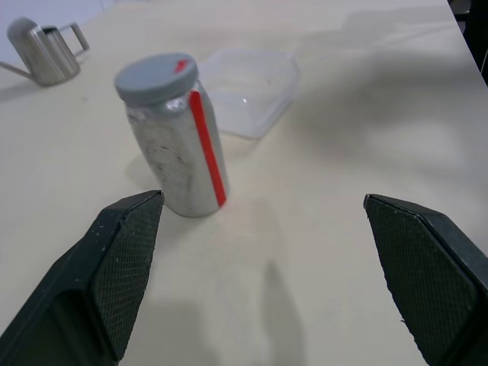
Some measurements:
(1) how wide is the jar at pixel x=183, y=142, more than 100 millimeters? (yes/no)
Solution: no
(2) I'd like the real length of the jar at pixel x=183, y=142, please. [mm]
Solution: 122 millimeters
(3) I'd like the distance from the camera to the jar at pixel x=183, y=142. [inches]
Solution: 7.7 inches
